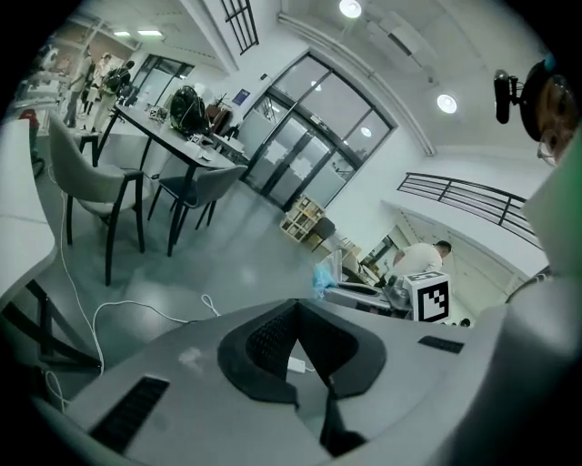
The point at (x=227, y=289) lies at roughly 3.2 feet from the camera.
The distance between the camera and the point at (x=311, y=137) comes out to 11.0 feet.
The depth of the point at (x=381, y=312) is 0.5 feet.
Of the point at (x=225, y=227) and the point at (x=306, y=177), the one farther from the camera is the point at (x=306, y=177).
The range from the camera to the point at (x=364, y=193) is 12.3 feet.
